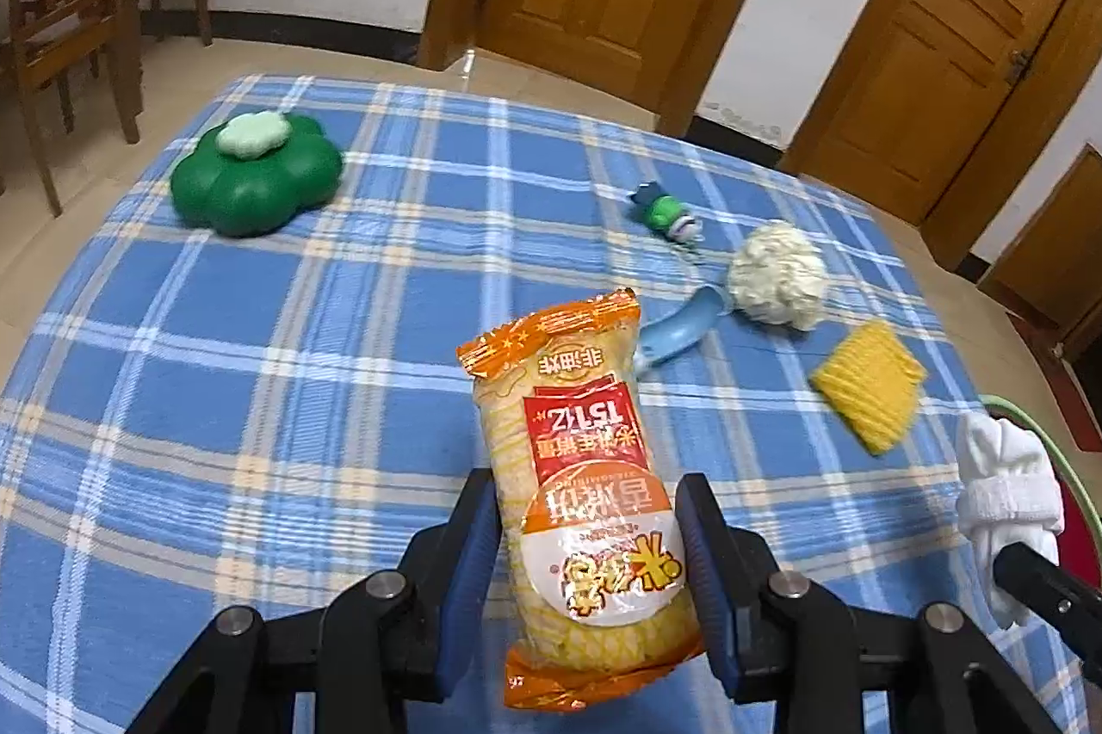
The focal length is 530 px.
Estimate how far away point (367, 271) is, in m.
0.22
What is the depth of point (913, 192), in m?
1.96
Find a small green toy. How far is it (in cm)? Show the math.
Position in the image: (659, 212)
Edge pixels: (635, 190), (697, 243)
Size in pixels = √((697 − 635)² + (243 − 190)²) = 82 px
True size ≈ 4.8 cm
Depth = focal length × true size ÷ size in pixels = 530 × 4.8 ÷ 82 = 31.0 cm
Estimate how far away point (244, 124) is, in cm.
20.6
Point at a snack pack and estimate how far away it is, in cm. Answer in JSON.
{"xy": [592, 539], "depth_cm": 10.4}
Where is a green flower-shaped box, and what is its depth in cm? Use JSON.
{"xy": [238, 193], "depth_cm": 19.7}
